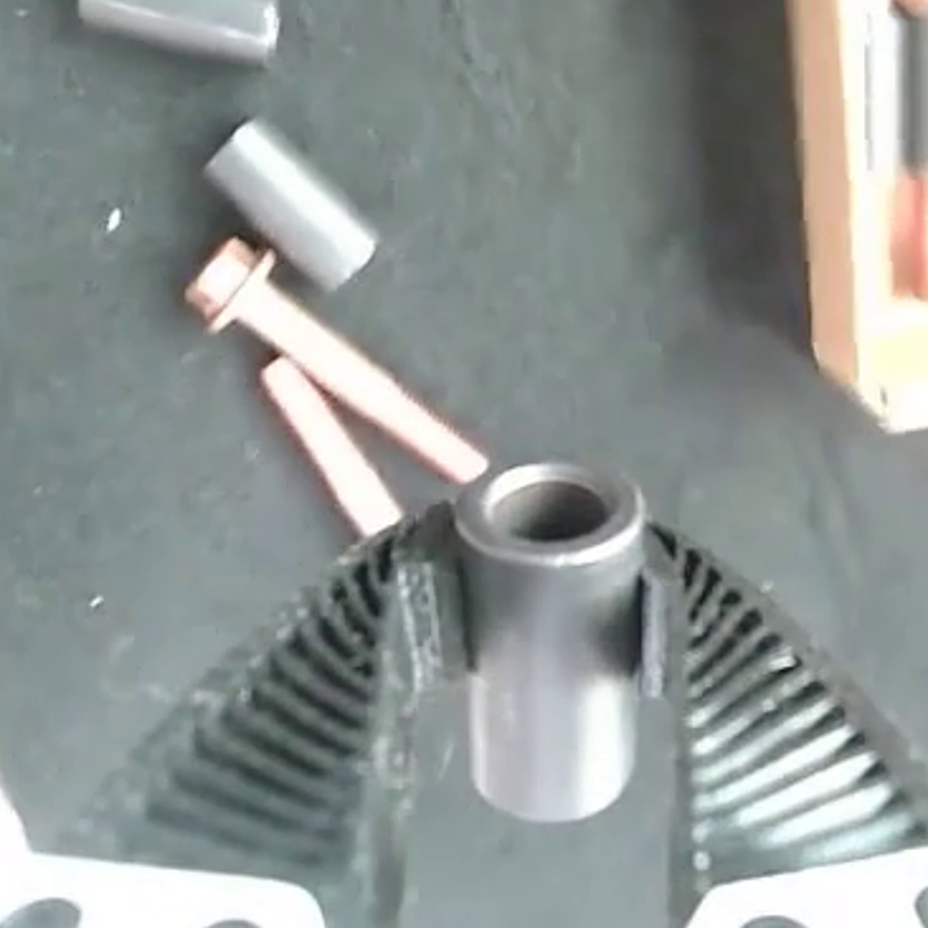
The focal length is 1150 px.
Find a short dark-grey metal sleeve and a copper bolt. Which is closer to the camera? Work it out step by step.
Short dark-grey metal sleeve: at (543, 579), depth ≈ 11.5 cm
Copper bolt: at (234, 287), depth ≈ 24.3 cm
Compare the depths: 11.5 < 24.3
Closer: short dark-grey metal sleeve
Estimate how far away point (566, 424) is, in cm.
27.7
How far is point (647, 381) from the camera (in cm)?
27.8
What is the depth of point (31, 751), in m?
0.27
